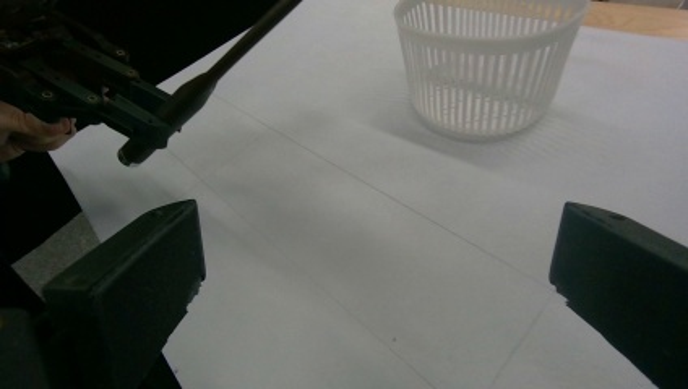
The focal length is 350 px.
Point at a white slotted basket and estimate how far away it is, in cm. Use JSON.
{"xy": [485, 47], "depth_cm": 23.9}
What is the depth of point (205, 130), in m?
0.42
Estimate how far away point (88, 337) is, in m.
0.06
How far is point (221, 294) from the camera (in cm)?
26.9
